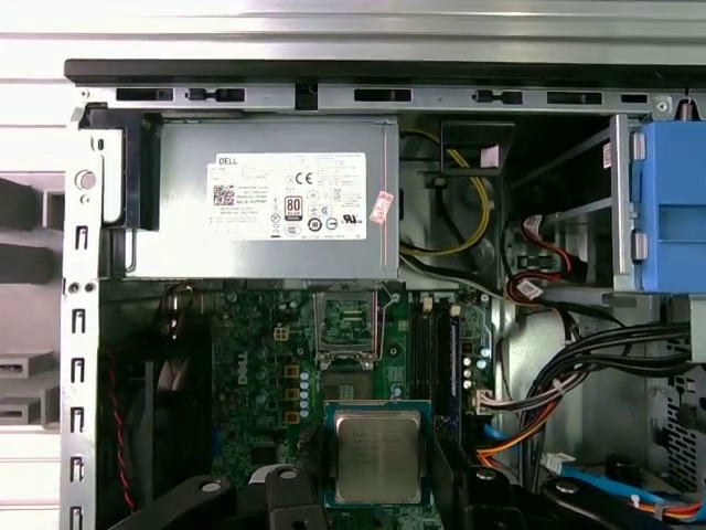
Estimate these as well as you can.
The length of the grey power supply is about 4.6 inches.
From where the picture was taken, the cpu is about 5.9 inches away.
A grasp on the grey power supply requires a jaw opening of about 3.1 inches.
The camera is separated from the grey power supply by 8.4 inches.
